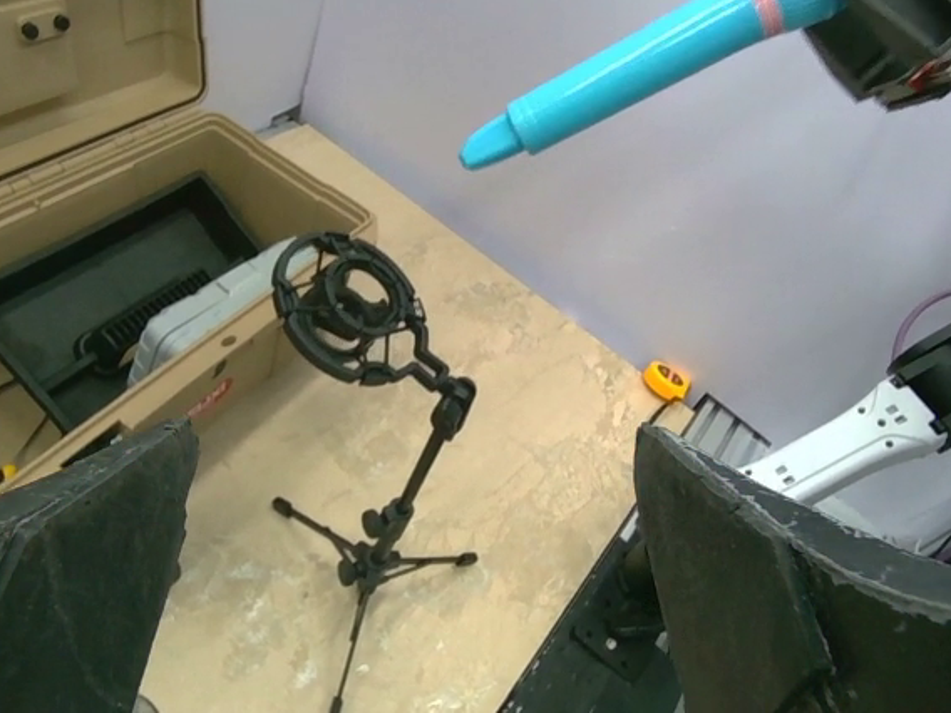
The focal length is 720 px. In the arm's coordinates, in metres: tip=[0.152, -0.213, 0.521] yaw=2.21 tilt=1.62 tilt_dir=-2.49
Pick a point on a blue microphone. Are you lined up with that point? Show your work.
Blue microphone: pixel (776, 0)
Going straight down, the gripper lands: below the picture
Error right in the picture ≈ 0.158 m
Error up in the picture ≈ 0.254 m
Picture right, in the arm's axes = (cos(yaw), sin(yaw)) = (cos(2.21), sin(2.21)) = (-0.597, 0.803)
Picture up, in the arm's axes = (-sin(yaw), cos(yaw)) = (-0.803, -0.597)
Move = error right × picture right + error up × picture up = 0.158 × (-0.597, 0.803) + 0.254 × (-0.803, -0.597) = (-0.298, -0.025) m
Goal = tip + move = (0.152, -0.213) + (-0.298, -0.025) = (-0.146, -0.238) m
Distance to move = √((-0.298)² + (-0.025)²) = 0.299 m
Lined up (within 0.02 m)? 0.299 ≥ 0.02, so no
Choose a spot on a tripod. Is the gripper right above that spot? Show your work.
Tripod: pixel (332, 310)
Going straight down, the gripper lands: below the picture
Error right in the picture ≈ -0.014 m
Error up in the picture ≈ 0.190 m
Picture right, in the arm's axes = (cos(yaw), sin(yaw)) = (cos(2.21), sin(2.21)) = (-0.597, 0.803)
Picture up, in the arm's axes = (-sin(yaw), cos(yaw)) = (-0.803, -0.597)
Move = error right × picture right + error up × picture up = -0.014 × (-0.597, 0.803) + 0.190 × (-0.803, -0.597) = (-0.144, -0.125) m
Goal = tip + move = (0.152, -0.213) + (-0.144, -0.125) = (0.008, -0.338) m
Distance to move = √((-0.144)² + (-0.125)²) = 0.191 m
Lined up (within 0.02 m)? 0.191 ≥ 0.02, so no
